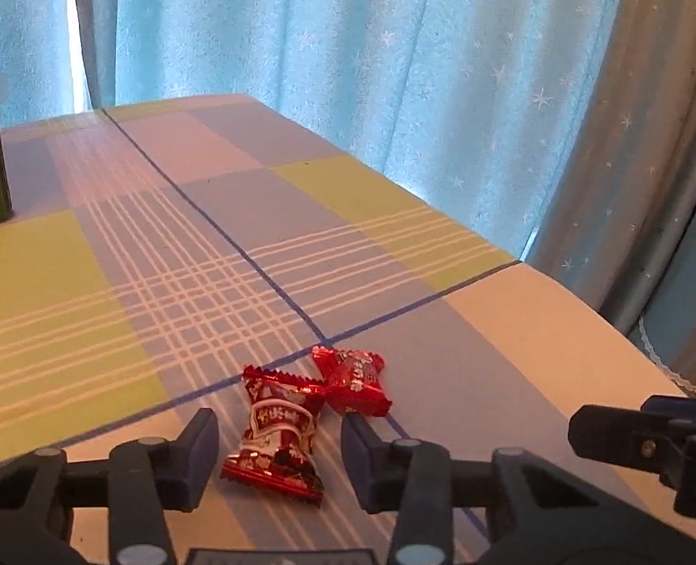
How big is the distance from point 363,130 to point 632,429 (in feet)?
1.969

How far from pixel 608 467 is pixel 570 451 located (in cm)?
2.2

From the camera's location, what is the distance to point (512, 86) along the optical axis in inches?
27.16

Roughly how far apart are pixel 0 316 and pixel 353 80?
55.4 centimetres

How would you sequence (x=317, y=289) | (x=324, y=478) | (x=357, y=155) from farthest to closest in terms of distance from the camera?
1. (x=357, y=155)
2. (x=317, y=289)
3. (x=324, y=478)

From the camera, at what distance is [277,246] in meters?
0.267

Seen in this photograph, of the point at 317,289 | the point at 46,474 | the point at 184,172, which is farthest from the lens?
the point at 184,172

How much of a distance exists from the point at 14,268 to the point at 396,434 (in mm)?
211

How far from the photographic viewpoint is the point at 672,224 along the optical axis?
0.912m

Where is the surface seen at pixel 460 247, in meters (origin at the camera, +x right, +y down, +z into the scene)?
(0.073, -0.023, 0.305)

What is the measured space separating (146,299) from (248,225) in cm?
8.8

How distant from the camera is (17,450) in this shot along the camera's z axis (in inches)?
5.29

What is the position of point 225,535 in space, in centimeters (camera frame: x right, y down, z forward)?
(-3.7, 8.1, 13.3)

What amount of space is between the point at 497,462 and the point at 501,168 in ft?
2.462

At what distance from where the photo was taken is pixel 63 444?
0.143 meters

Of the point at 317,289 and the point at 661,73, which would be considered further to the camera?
the point at 661,73

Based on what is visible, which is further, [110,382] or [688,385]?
[688,385]

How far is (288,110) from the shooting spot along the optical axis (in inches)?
24.55

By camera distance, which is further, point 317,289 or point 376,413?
point 317,289

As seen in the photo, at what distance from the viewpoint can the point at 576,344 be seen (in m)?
0.248

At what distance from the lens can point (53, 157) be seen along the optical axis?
32.8 cm

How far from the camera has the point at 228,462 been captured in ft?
0.469

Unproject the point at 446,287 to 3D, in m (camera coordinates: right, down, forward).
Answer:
(0.056, 0.003, 0.265)
